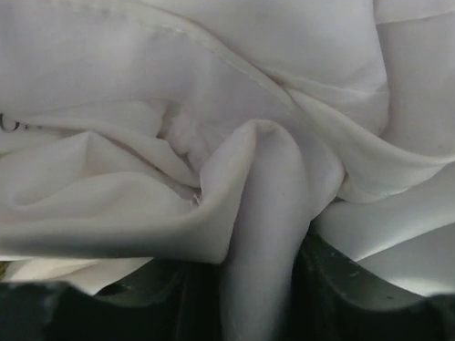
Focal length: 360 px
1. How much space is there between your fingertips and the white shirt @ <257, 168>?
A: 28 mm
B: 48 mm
B: 48 mm
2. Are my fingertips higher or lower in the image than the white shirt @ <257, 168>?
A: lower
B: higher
A: lower
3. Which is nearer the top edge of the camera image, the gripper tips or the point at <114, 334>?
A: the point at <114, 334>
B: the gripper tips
B: the gripper tips
